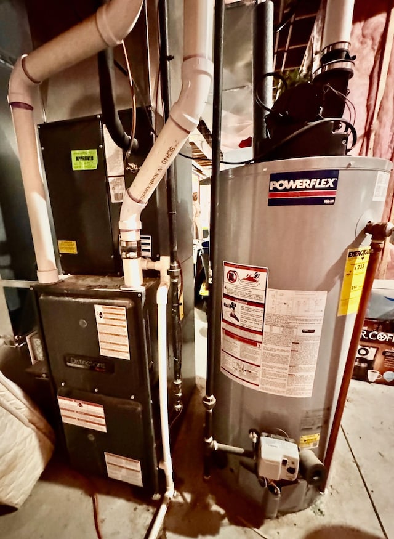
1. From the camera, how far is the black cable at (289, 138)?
81.8 cm
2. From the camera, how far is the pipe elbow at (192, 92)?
73.4 cm
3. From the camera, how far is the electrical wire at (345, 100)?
88.6 cm
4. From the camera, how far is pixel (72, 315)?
97.0 cm
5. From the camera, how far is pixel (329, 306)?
84.3 cm
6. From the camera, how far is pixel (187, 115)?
74.9 cm
